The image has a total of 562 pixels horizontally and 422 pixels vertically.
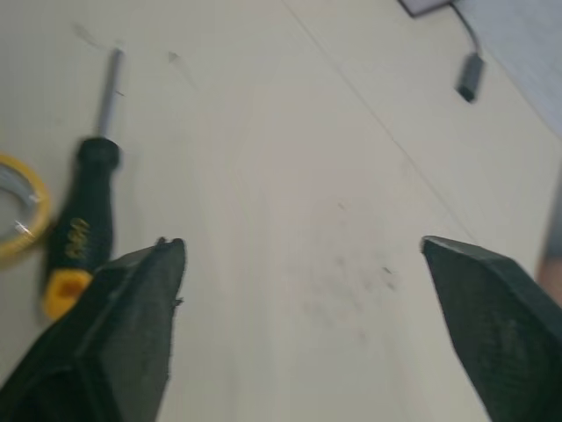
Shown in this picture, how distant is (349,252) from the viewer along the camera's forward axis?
24.0 cm

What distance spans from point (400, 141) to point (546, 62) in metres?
0.395

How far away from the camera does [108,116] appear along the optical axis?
0.615 ft

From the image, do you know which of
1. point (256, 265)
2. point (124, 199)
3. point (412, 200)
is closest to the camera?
point (124, 199)

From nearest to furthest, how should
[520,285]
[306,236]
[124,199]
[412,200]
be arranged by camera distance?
[520,285] < [124,199] < [306,236] < [412,200]

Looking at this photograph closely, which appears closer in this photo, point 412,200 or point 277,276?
point 277,276

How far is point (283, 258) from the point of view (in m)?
0.211

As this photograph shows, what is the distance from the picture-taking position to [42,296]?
14.5cm

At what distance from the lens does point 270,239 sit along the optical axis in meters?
0.212

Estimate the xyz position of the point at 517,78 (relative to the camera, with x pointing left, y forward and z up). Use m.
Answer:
(-0.381, 0.556, 0.210)

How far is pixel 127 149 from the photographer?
0.186 m

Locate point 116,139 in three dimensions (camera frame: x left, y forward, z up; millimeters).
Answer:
(90, 185, 37)

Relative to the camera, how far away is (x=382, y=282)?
9.49 inches

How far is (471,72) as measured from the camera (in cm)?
45.7

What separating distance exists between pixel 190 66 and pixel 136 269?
196 millimetres

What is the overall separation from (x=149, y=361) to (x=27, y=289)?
0.110 m

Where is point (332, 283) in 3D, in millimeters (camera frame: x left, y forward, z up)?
(-32, 222, -48)

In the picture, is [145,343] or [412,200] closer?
[145,343]

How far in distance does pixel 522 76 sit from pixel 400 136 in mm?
382

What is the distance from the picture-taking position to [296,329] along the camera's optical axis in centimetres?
19.6

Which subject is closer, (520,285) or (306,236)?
(520,285)

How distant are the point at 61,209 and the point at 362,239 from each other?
18.5 cm

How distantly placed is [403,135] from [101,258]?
282mm
